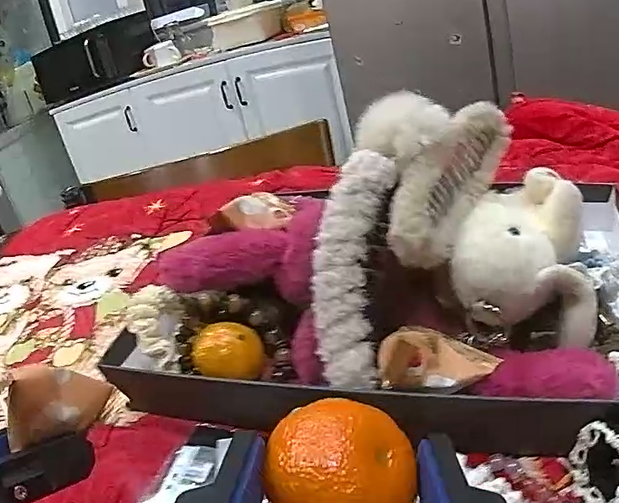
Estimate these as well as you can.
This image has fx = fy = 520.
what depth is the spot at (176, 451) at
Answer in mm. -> Somewhere near 260 mm.
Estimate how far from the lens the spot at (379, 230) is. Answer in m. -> The spot at (379, 230) sits about 0.26 m away.
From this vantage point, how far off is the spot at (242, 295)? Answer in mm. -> I'd say 307 mm.
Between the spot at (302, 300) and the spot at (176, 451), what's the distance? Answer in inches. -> My estimate is 4 in.
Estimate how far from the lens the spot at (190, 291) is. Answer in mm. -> Estimated at 300 mm.
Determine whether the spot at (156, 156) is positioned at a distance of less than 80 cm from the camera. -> Nope
